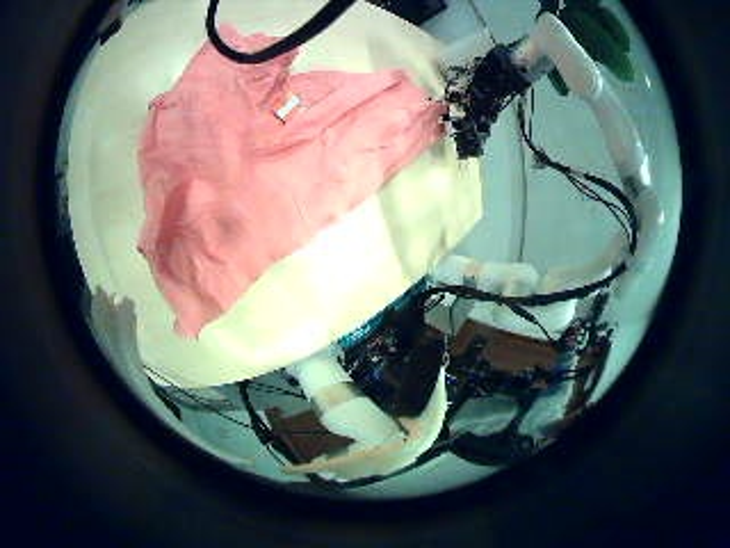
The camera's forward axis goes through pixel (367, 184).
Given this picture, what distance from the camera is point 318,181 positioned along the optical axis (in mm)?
224

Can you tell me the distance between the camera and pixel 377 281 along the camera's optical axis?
0.32 metres

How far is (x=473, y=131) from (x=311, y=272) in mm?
427

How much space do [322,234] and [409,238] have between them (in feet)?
0.69

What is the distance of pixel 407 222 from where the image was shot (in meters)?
0.38

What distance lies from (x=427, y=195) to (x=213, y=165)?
16.79 inches

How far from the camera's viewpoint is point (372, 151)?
30.2 centimetres

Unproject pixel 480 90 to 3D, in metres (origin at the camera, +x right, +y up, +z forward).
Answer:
(0.213, 0.179, 0.263)

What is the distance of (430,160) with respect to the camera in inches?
17.09

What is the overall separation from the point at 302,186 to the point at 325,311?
22.4 centimetres

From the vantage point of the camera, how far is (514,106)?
758mm

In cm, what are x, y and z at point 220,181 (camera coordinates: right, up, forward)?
(-16.2, 0.4, 15.2)

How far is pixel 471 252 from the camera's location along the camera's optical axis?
3.986ft

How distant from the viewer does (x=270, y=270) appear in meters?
0.21

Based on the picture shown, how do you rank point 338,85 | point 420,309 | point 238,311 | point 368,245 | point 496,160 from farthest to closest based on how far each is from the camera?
1. point 496,160
2. point 420,309
3. point 368,245
4. point 338,85
5. point 238,311

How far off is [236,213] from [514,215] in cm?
135.6

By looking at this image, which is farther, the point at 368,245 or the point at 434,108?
the point at 434,108

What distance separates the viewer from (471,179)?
1.965 feet

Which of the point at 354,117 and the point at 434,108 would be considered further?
the point at 434,108

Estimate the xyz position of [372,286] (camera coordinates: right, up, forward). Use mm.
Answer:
(11, -204, 316)

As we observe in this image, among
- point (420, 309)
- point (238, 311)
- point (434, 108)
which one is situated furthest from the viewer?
point (420, 309)

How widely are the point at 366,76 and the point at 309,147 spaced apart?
189 mm

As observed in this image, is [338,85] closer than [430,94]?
Yes
